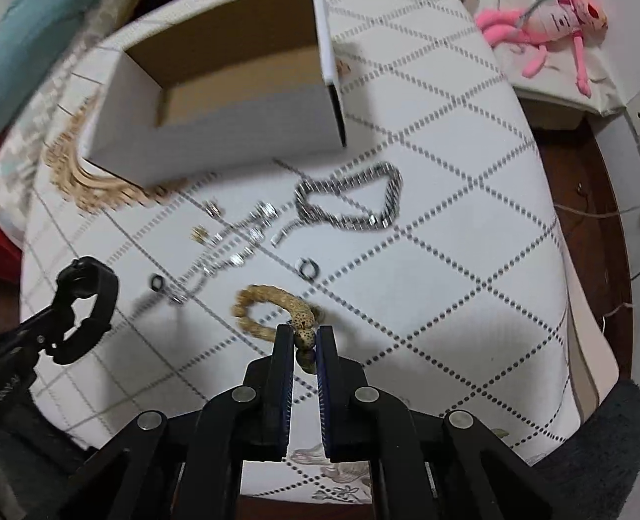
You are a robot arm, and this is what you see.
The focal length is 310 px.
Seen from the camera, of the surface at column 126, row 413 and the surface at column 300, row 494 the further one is the surface at column 126, row 413.
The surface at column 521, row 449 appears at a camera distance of 15 centimeters.
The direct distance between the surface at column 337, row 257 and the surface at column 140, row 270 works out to 16 centimeters.
